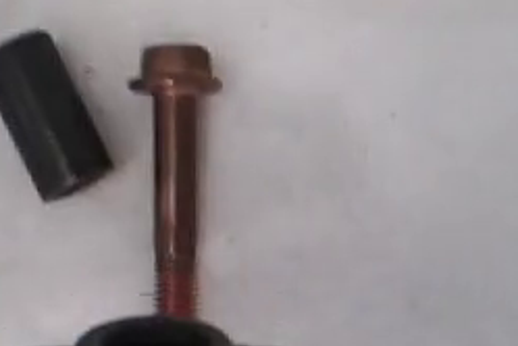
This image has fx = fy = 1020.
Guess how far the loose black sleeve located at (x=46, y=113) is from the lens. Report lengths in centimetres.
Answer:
~21.0cm
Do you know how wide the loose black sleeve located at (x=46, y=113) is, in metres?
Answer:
~0.017m
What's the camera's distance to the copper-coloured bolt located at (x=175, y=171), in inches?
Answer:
~8.3in
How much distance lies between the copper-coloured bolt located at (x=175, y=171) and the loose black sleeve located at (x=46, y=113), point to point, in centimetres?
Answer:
~2.9cm
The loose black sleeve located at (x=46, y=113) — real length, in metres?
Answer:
~0.034m
